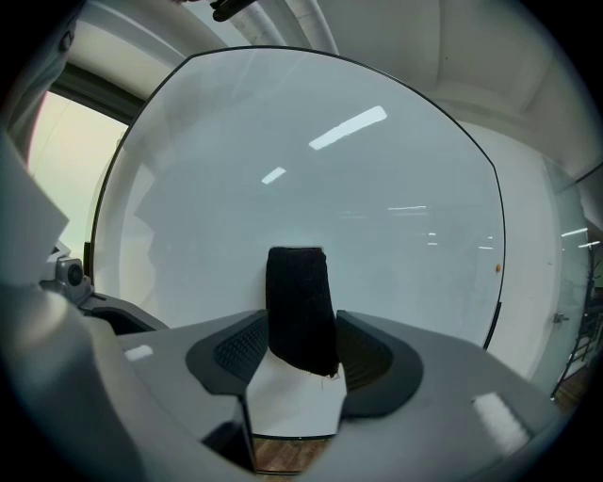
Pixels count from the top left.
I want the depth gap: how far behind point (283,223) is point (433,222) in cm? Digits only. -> 3.3
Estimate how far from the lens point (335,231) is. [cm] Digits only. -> 17.3
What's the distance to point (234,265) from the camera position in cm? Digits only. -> 15.8
